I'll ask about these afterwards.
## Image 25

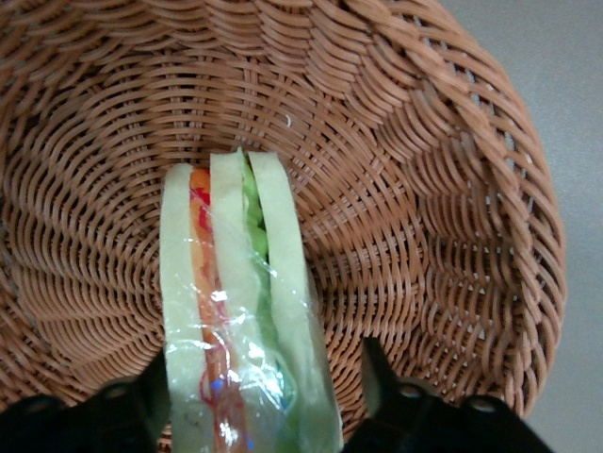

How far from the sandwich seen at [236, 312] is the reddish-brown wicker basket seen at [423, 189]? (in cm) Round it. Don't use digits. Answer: Nine centimetres.
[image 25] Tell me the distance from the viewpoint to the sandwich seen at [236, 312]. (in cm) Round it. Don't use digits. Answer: Twelve centimetres.
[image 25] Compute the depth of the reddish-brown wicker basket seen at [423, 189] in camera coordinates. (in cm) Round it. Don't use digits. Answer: Sixteen centimetres.
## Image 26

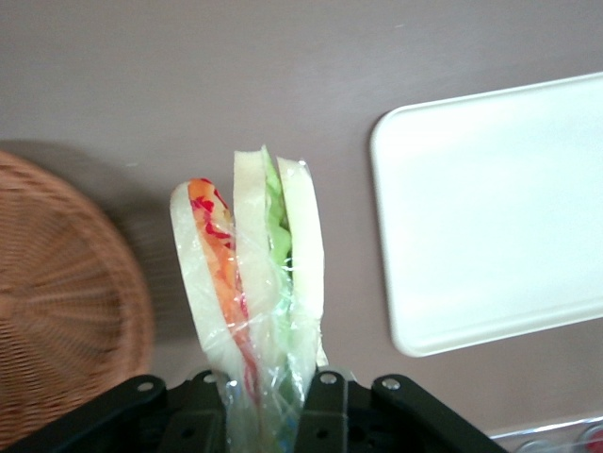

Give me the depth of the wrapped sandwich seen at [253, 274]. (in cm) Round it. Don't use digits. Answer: Twelve centimetres.
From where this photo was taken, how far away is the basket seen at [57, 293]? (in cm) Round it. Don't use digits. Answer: Thirty-four centimetres.
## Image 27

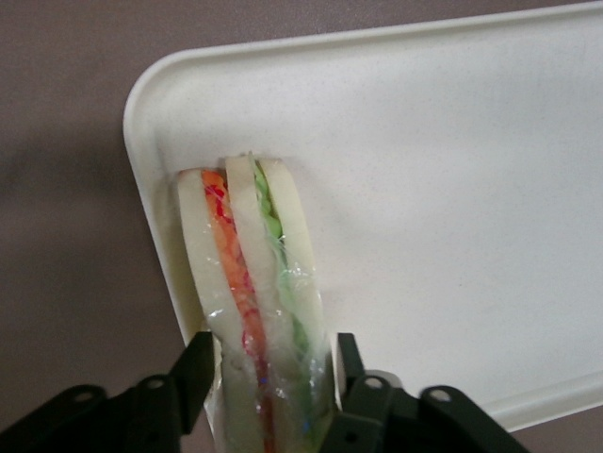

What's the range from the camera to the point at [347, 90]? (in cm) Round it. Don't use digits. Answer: Seventeen centimetres.
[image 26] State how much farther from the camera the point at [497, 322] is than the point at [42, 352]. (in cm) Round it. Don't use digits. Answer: Six centimetres.
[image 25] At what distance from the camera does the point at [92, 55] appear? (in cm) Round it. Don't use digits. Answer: Fifteen centimetres.
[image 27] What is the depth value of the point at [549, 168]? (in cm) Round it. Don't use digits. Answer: Twenty-one centimetres.
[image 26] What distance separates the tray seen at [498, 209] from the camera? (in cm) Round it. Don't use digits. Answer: Thirty-eight centimetres.
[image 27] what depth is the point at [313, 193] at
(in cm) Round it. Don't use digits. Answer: Nineteen centimetres.
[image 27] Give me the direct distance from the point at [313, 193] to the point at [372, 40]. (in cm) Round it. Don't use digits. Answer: Eight centimetres.
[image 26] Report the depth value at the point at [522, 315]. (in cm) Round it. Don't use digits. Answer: Forty-one centimetres.
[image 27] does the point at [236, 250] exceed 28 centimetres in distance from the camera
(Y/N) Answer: N.
